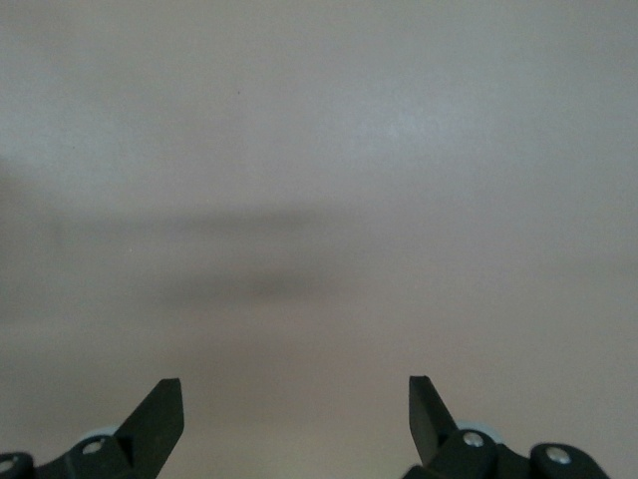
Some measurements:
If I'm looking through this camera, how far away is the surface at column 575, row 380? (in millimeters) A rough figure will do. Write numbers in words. Five hundred seventy-three millimetres
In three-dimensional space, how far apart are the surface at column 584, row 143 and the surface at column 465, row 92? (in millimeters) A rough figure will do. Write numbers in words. One hundred seventy-three millimetres
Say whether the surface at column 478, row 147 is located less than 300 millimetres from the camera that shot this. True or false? False
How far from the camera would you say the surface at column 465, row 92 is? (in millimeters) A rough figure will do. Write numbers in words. Five hundred millimetres
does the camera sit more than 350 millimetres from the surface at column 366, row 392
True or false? True
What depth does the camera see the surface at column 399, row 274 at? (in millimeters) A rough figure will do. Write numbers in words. Five hundred fifty-three millimetres
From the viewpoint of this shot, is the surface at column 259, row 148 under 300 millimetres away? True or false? False
